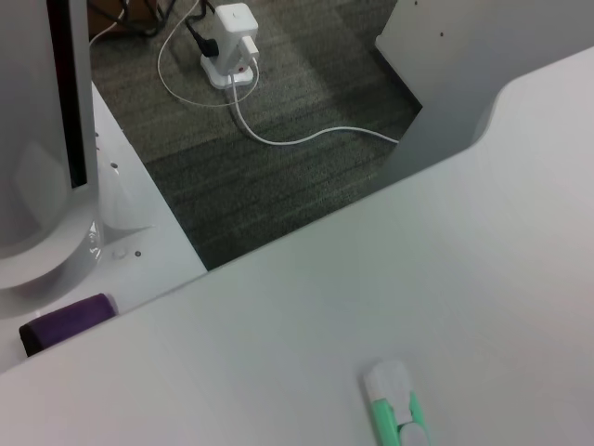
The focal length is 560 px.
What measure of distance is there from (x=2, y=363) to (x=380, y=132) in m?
0.92

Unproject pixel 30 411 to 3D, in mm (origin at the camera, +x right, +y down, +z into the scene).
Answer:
(-84, 58, 175)

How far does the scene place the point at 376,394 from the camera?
0.666 ft

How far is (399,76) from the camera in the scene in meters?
1.35

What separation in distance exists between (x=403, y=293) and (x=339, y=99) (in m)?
1.13

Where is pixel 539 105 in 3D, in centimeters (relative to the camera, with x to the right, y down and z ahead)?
(12.8, -6.4, 30.7)

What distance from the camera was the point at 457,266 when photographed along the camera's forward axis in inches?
9.56

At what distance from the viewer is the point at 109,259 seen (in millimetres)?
736

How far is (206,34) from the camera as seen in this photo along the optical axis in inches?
50.06

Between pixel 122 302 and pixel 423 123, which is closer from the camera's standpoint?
pixel 122 302

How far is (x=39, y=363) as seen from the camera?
0.18m

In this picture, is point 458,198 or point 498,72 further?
point 498,72

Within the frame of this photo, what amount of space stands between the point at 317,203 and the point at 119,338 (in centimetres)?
98.4

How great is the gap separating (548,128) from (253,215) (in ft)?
2.77

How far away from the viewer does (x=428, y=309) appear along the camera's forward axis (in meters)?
0.23

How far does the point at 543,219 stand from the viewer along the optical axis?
26.9 cm

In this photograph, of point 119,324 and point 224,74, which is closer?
point 119,324
